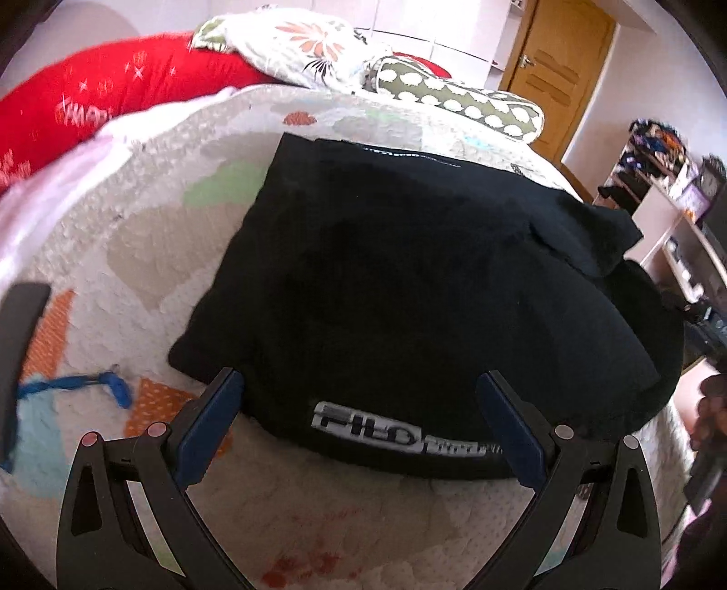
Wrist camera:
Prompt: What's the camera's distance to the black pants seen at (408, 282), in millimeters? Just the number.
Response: 158

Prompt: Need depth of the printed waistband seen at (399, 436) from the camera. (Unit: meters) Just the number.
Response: 0.105

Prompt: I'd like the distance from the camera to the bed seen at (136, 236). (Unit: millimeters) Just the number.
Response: 167

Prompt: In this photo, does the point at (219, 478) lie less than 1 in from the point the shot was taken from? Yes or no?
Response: No

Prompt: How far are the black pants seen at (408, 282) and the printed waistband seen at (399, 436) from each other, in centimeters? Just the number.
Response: 8.5

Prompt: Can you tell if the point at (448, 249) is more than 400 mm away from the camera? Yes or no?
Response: No

